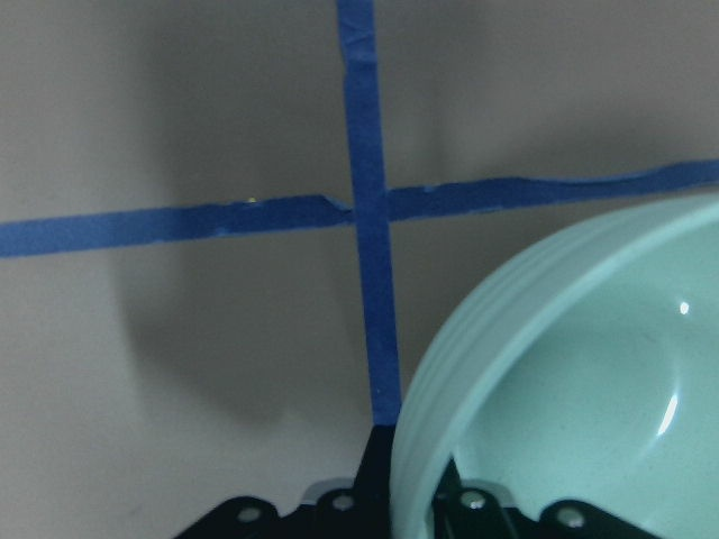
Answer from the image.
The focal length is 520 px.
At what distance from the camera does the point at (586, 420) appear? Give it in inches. 6.6
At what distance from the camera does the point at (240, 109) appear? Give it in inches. 5.6
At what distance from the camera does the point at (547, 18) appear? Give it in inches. 5.9
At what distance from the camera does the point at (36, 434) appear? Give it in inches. 6.1
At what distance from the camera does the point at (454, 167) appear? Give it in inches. 6.1
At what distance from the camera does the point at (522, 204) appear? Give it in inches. 6.3
